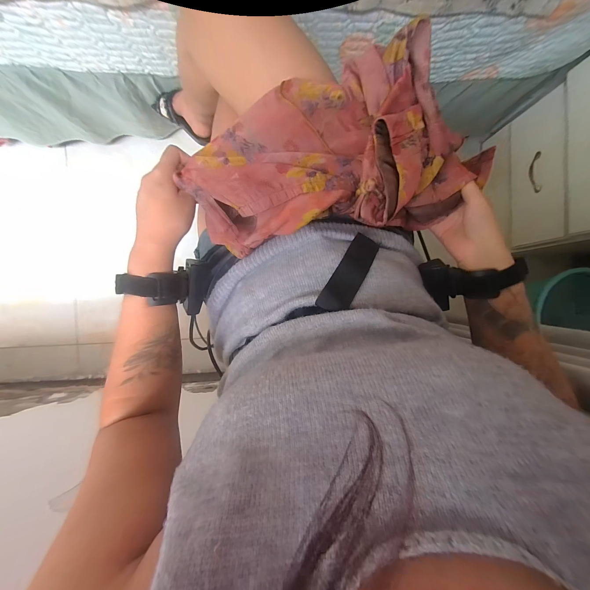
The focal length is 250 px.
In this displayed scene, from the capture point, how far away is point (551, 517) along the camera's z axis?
111 millimetres

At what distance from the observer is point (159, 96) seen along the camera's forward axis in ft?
2.320

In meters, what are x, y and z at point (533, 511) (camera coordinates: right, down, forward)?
(0.108, 0.098, 0.113)

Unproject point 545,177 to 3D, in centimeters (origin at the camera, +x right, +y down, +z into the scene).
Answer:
(71.3, -33.4, 71.2)

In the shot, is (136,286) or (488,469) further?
(136,286)

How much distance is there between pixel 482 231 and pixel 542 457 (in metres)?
0.257

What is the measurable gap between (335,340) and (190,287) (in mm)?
198

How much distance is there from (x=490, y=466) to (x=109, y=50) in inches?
36.43

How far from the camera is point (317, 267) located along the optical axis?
0.907 ft

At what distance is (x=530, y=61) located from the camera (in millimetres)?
614

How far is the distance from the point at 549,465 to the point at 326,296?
178 mm

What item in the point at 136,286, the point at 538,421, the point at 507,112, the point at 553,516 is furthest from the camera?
the point at 507,112

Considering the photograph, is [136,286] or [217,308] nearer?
[136,286]

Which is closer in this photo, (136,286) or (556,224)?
(136,286)

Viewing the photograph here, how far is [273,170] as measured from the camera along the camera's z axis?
271 mm

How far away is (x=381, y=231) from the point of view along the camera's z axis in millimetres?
321

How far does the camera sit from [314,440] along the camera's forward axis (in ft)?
0.473

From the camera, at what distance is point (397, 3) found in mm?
474

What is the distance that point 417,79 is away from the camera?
287 mm

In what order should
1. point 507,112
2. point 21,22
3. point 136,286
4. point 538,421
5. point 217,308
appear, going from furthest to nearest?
point 507,112
point 21,22
point 217,308
point 136,286
point 538,421

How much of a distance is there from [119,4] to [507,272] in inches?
30.77

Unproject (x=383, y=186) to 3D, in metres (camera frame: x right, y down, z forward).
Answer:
(0.099, -0.121, 0.279)

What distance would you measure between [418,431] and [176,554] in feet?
0.421
